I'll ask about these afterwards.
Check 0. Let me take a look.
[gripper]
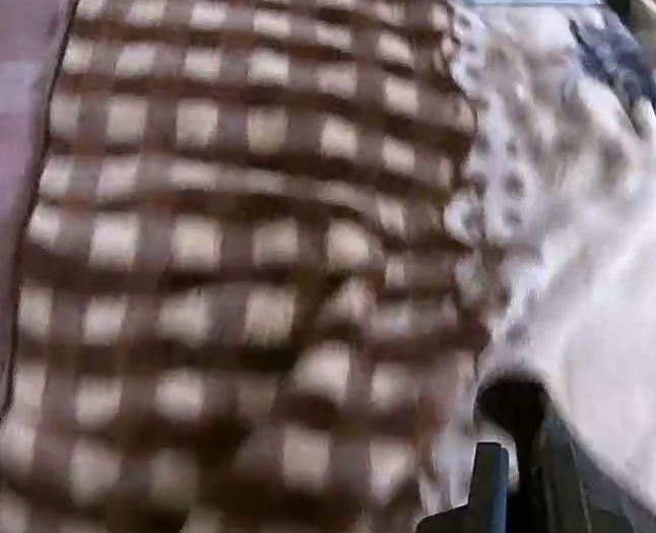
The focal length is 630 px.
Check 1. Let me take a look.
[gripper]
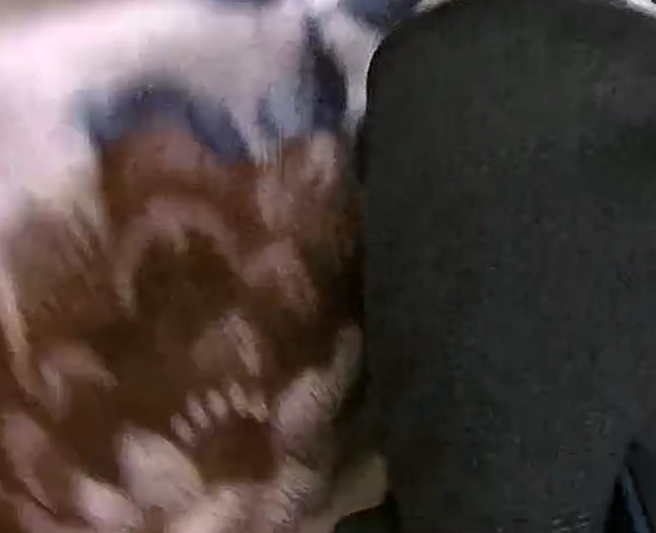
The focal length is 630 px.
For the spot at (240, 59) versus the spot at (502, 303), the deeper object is the spot at (240, 59).
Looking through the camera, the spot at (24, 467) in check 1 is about 11.7 centimeters away.
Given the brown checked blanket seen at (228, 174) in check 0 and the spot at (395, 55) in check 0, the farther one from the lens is the spot at (395, 55) in check 0.
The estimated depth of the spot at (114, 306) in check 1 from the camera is 12.8 centimeters.
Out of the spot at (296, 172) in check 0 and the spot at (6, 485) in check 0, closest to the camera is the spot at (6, 485) in check 0.
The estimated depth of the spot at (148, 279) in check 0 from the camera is 21.2 centimeters.
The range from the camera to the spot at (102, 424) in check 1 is 12.4 centimeters.
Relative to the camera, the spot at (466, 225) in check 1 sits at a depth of 11.3 centimeters.
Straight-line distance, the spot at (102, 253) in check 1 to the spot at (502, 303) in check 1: 8.3 centimeters.
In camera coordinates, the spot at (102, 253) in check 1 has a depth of 12.8 centimeters.
